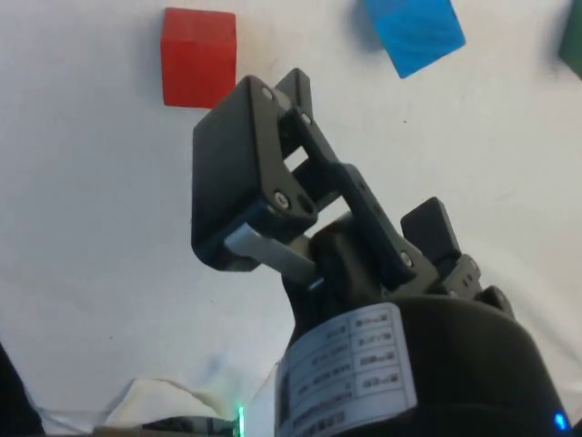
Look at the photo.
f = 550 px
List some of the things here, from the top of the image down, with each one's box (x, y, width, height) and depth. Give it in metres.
1. blue cube: [365, 0, 101, 78]; 0.366 m
2. red cube: [161, 8, 76, 100]; 0.362 m

